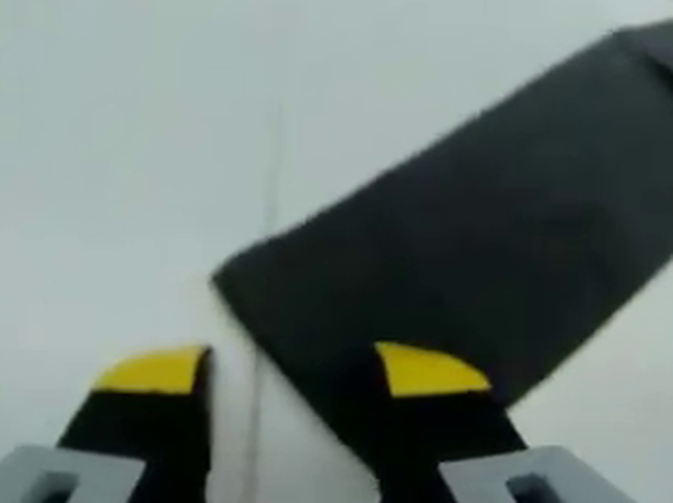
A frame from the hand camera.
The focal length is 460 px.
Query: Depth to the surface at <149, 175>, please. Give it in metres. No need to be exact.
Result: 0.16 m
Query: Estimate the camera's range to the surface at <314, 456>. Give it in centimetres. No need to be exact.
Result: 11 cm
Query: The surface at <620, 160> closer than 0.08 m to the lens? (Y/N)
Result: N
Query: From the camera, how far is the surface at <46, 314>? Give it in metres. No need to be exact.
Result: 0.12 m
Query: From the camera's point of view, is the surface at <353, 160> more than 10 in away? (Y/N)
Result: N
